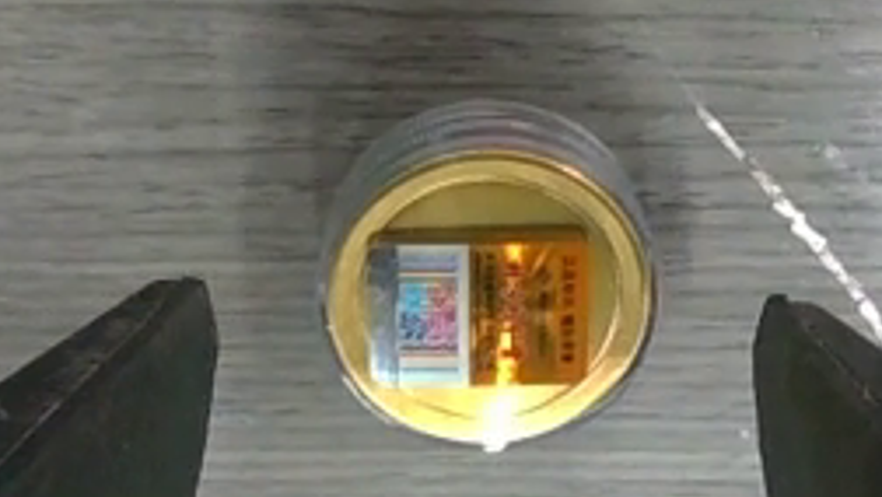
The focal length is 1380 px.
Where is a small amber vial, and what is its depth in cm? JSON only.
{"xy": [491, 288], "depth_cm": 15.4}
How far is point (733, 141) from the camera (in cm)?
16.5
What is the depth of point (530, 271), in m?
0.153
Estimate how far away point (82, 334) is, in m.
0.125
